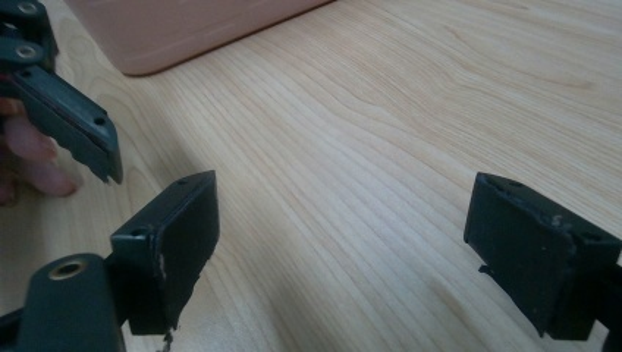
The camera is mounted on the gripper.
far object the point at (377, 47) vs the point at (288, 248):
the point at (377, 47)
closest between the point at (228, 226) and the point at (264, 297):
the point at (264, 297)
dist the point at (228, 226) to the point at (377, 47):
15.9 cm
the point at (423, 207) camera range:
13.5 cm
